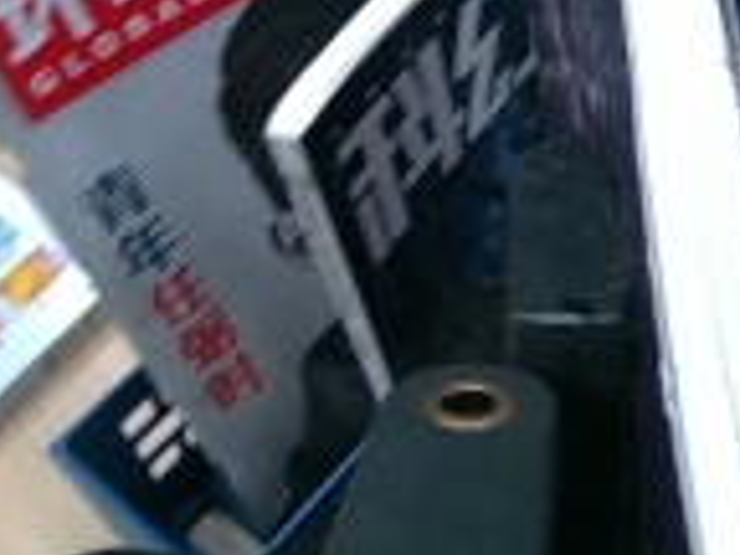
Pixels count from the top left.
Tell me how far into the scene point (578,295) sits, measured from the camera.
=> 3.2 in
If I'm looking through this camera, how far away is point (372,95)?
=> 9.5 in
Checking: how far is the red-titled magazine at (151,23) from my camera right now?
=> 12.8 in
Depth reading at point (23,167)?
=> 12.7 in
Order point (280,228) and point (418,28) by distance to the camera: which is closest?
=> point (418,28)
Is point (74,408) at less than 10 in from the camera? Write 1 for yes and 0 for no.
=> 0
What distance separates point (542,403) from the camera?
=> 2.8 in
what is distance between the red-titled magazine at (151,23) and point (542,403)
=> 10.9 in
